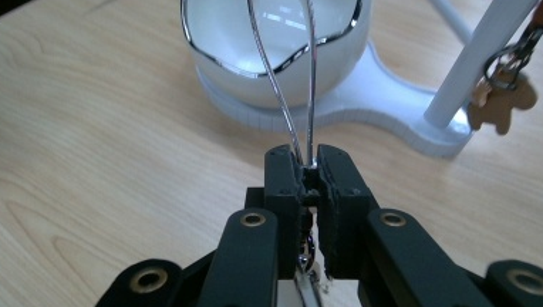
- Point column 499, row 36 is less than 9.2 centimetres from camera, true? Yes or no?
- No
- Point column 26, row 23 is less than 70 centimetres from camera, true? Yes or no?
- Yes
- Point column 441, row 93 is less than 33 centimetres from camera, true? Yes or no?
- Yes
